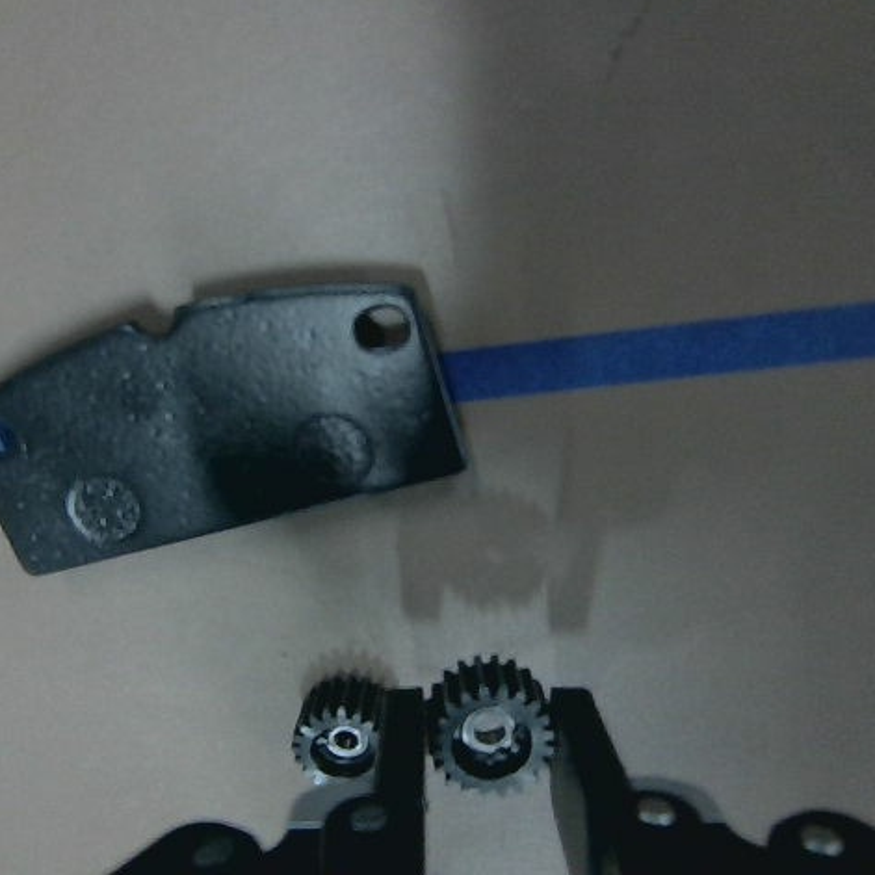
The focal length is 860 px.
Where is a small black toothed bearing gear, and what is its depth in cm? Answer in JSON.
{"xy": [491, 736], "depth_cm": 15.3}
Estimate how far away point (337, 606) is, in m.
0.175
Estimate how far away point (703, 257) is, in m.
0.144
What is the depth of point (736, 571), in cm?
16.5
